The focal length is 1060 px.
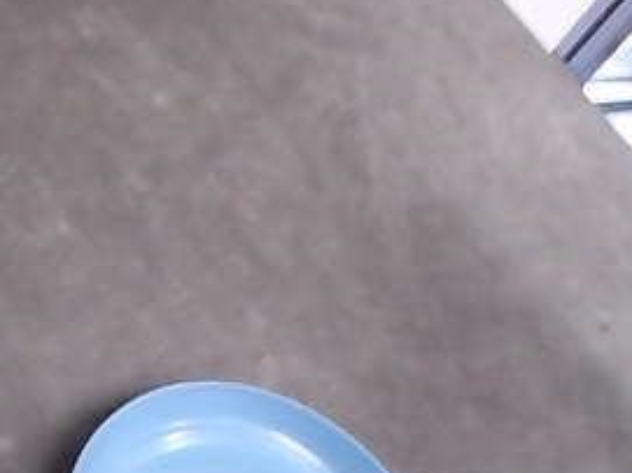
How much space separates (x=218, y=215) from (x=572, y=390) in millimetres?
277

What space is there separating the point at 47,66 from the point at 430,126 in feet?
1.125

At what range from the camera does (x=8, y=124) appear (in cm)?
60.4

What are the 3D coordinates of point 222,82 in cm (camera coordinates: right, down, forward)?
(-6.6, -10.8, 76.1)

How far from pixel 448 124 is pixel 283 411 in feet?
1.423

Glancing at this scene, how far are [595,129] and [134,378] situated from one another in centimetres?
67.9

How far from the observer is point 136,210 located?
615 mm

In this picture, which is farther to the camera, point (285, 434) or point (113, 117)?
point (113, 117)

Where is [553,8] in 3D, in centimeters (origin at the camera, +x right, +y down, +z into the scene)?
(36.6, -34.9, 171.9)

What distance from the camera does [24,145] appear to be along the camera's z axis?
1.971ft

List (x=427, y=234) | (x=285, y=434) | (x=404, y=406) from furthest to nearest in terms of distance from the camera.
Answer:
(x=427, y=234)
(x=404, y=406)
(x=285, y=434)

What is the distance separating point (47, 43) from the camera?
0.679m

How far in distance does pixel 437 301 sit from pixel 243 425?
9.20 inches

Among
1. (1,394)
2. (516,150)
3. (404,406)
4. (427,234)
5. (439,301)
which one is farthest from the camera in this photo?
(516,150)

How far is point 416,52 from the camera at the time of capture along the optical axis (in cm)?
96.9

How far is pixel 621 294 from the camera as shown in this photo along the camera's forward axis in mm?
868

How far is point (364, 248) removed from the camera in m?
0.716

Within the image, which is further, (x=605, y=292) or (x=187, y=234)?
(x=605, y=292)

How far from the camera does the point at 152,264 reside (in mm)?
591

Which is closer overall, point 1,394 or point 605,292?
point 1,394

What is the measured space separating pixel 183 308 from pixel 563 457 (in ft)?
0.883

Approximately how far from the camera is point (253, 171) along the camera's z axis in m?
0.706

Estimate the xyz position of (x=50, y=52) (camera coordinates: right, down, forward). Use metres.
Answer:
(-0.166, -0.115, 0.673)
